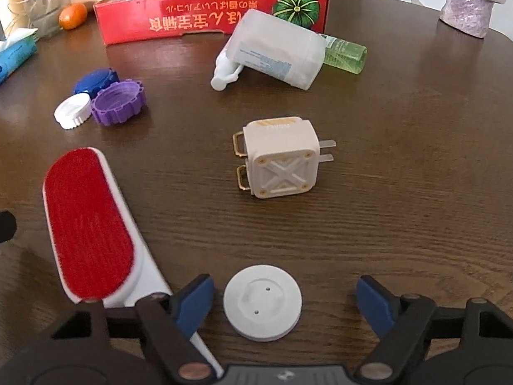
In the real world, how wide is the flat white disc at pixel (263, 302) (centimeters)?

4.1 centimeters

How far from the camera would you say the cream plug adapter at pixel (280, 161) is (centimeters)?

17.9 centimeters

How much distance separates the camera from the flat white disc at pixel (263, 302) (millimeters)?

152 millimeters

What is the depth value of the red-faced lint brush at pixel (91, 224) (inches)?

6.0 inches

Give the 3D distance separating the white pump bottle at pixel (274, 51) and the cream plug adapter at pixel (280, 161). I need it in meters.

0.129 meters

